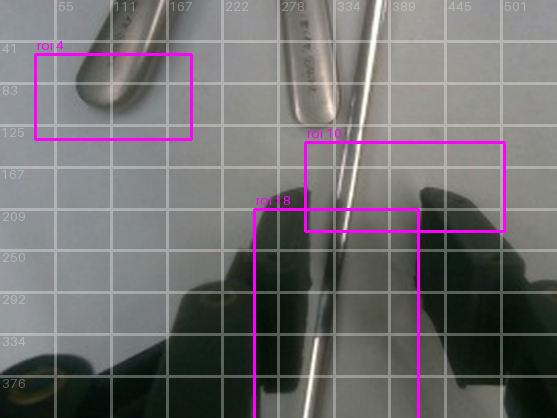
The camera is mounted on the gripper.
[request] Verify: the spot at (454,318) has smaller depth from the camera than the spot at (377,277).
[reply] yes
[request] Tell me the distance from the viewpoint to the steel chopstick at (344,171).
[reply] approximately 0.115 m
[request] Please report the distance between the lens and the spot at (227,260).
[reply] approximately 0.120 m
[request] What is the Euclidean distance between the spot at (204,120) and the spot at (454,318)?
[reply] approximately 0.081 m
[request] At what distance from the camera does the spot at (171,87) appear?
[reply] approximately 0.123 m
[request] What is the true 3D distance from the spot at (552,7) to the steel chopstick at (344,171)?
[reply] approximately 0.069 m
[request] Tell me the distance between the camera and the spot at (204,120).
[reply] approximately 0.122 m
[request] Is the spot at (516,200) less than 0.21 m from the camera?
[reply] yes
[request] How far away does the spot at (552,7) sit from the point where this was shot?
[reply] approximately 0.106 m
